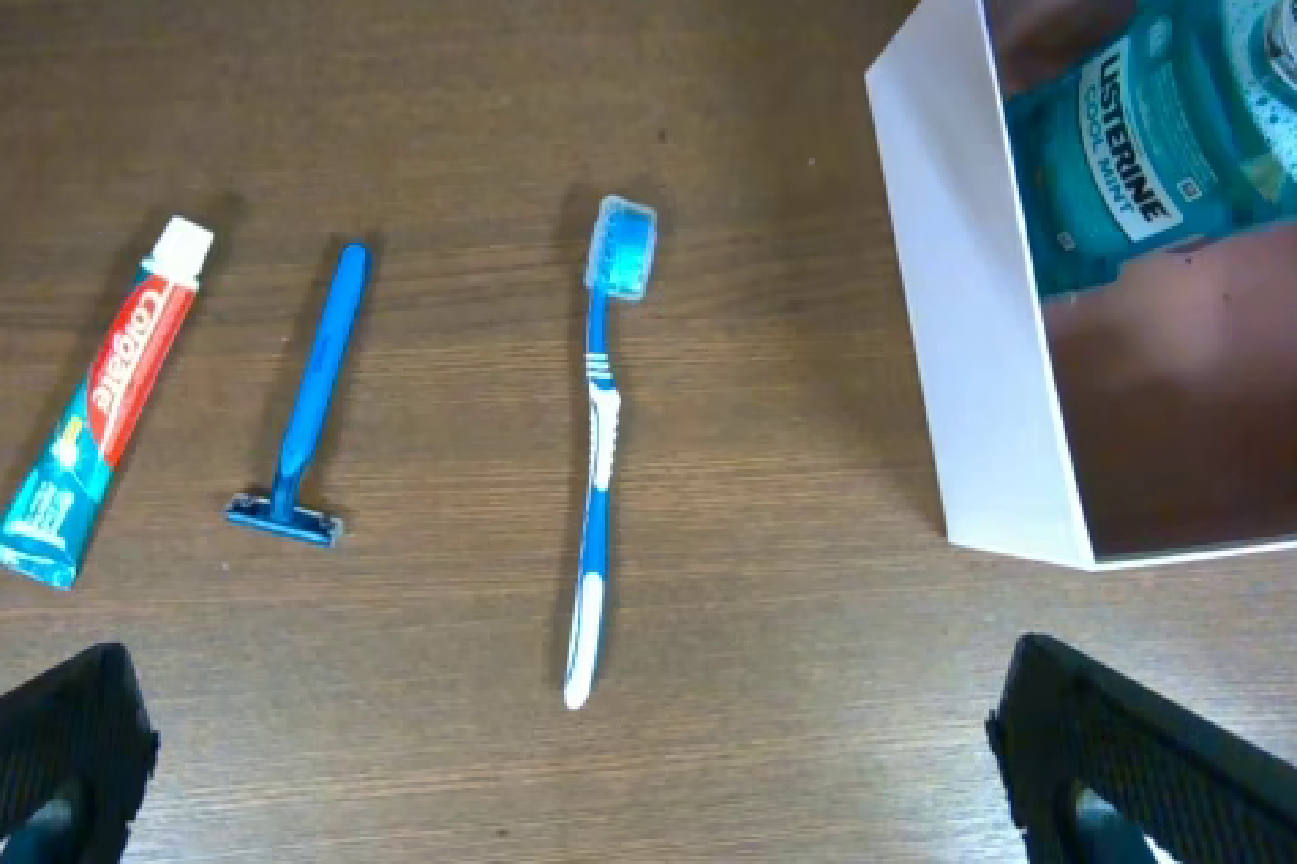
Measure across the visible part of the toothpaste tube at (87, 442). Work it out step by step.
Physical span ≈ 14.3 cm
Endpoints: (22, 574), (197, 223)
Apparent span = √((197 − 22)² + (574 − 223)²) = 392 px
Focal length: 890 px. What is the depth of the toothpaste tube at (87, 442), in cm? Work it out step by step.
Depth = focal length × physical span / apparent span = 890 × 14.3 / 392 = 32.5 cm
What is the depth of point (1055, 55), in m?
0.353
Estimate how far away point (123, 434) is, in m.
0.329
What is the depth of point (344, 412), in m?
0.340
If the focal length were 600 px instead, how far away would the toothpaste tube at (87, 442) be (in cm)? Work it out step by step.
Depth = focal length × physical span / apparent span = 600 × 14.3 / 392 = 21.9 cm
